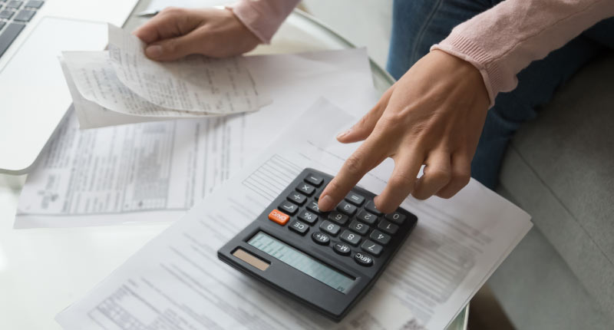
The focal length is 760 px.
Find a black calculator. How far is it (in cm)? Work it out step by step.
Pixel: (319, 245)
Endpoints: (218, 252), (408, 234)
Apparent size = √((408 - 218)² + (252 - 234)²) = 191 px
Real size ≈ 13.3 cm
Depth = focal length × real size / apparent size = 760 × 13.3 / 191 = 52.9 cm
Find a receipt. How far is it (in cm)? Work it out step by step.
Pixel: (184, 78)
Endpoints: (110, 58), (269, 101)
Apparent size = √((269 - 110)² + (101 - 58)²) = 165 px
Real size ≈ 14.4 cm
Depth = focal length × real size / apparent size = 760 × 14.4 / 165 = 66.3 cm
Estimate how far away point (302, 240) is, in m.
0.535
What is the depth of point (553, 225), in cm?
70.1
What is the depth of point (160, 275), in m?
0.528
